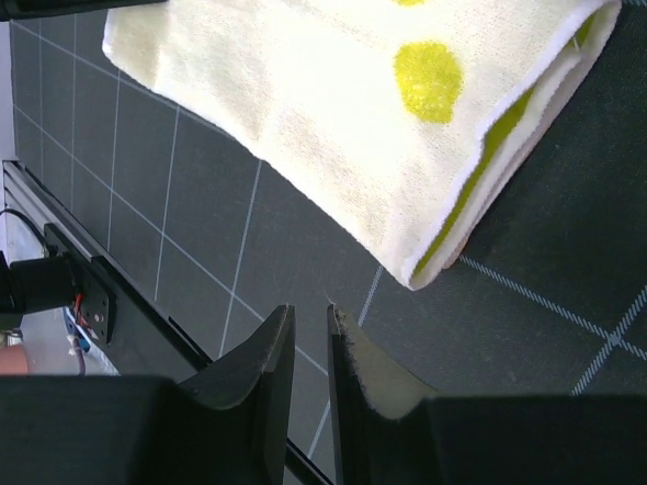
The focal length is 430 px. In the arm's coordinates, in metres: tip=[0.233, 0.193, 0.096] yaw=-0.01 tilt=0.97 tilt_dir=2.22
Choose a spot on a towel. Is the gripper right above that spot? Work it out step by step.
Towel: pixel (399, 110)
Where the gripper would land: (403, 286)
Gap right in the picture ≈ -0.007 m
Gap up in the picture ≈ 0.078 m
Picture right, in the arm's axes = (cos(yaw), sin(yaw)) = (cos(-0.01), sin(-0.01)) = (1.000, -0.010)
Picture up, in the arm's axes = (-sin(yaw), cos(yaw)) = (0.010, 1.000)
Move = gap right * picture right + gap up * picture up = -0.007 * (1.000, -0.010) + 0.078 * (0.010, 1.000) = (-0.006, 0.078) m
Target = tip + move = (0.233, 0.193) + (-0.006, 0.078) = (0.227, 0.271) m
Distance to move = sqrt((-0.006)^2 + 0.078^2) = 0.078 m
Lined up (within 0.02 m)? 0.078 >= 0.02, so no
